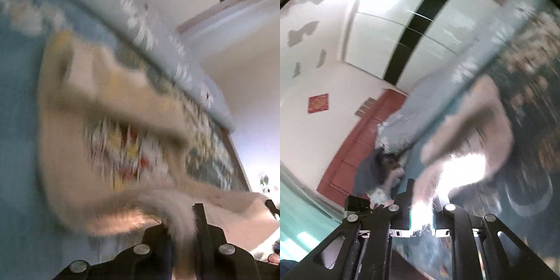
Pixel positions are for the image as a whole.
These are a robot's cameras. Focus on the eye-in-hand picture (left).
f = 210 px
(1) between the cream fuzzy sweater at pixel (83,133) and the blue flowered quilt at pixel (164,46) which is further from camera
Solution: the blue flowered quilt
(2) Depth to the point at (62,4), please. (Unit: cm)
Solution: approx. 38.0 centimeters
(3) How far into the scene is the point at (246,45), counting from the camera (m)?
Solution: approx. 2.512 meters
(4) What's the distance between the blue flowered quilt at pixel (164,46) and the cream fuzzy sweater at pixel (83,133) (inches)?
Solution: approx. 22.0 inches
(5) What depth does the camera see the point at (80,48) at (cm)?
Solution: approx. 27.5 centimeters
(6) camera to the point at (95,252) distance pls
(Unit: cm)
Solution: approx. 19.0 centimeters
